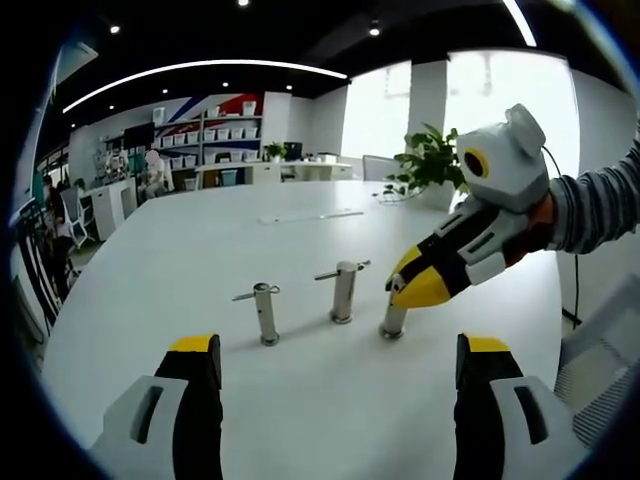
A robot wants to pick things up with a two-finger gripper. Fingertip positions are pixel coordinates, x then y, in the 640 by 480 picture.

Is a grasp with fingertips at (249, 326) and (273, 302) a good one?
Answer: Yes

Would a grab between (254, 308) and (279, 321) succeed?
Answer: Yes

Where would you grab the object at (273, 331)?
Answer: [[245, 318], [286, 313]]

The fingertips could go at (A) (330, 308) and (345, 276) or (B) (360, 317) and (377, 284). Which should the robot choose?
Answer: A

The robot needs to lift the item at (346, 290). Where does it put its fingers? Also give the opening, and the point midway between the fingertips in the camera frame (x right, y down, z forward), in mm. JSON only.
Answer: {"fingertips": [[314, 298], [361, 282]], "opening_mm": 58, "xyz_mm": [6, 45, 208]}

